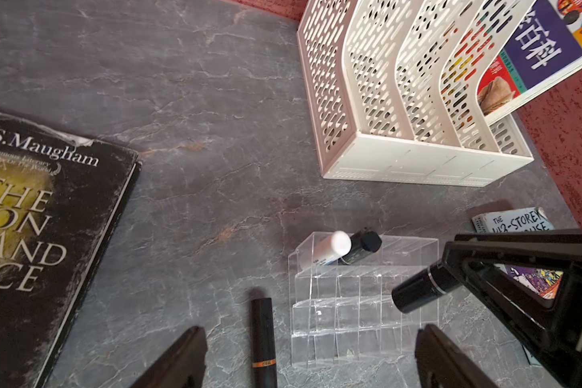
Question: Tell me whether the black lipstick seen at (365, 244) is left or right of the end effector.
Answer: right

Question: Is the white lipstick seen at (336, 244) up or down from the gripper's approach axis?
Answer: down

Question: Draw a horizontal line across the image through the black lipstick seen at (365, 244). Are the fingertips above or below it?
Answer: below

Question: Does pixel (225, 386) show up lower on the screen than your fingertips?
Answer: yes

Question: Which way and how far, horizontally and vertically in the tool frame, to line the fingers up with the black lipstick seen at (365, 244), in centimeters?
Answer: 4 centimetres to the right and 4 centimetres down

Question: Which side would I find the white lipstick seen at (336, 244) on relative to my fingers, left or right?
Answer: right

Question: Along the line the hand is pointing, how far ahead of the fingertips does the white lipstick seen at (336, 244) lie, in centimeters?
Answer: 10 centimetres

